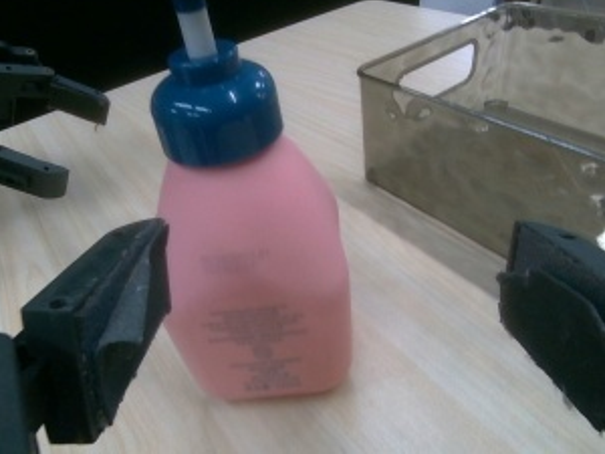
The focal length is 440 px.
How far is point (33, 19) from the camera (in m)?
0.783
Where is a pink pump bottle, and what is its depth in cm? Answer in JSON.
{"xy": [257, 325], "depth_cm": 15.0}
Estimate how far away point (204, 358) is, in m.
0.161
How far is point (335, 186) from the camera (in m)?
0.298
